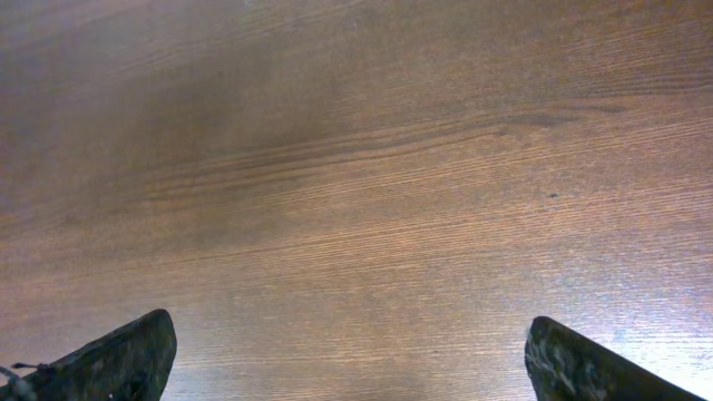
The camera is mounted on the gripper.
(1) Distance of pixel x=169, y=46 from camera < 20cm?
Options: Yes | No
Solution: No
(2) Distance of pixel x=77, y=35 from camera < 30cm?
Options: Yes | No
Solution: No
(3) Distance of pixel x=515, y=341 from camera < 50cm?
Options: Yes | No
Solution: Yes
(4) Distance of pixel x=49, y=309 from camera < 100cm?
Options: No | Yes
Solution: Yes
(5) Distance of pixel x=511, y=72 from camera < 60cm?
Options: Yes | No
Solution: Yes
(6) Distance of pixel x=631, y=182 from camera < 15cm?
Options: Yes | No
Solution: No
